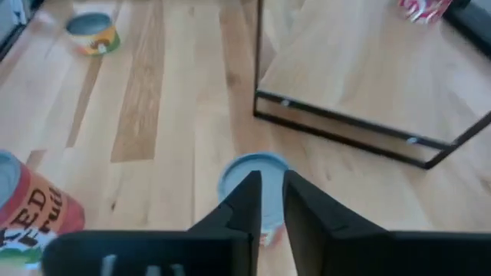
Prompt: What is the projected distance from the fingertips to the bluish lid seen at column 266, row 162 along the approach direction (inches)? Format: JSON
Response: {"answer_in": 3.4}

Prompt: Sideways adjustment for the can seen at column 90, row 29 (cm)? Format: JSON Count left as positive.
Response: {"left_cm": 24.4}

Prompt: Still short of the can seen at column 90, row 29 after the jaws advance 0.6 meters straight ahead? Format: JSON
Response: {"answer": false}

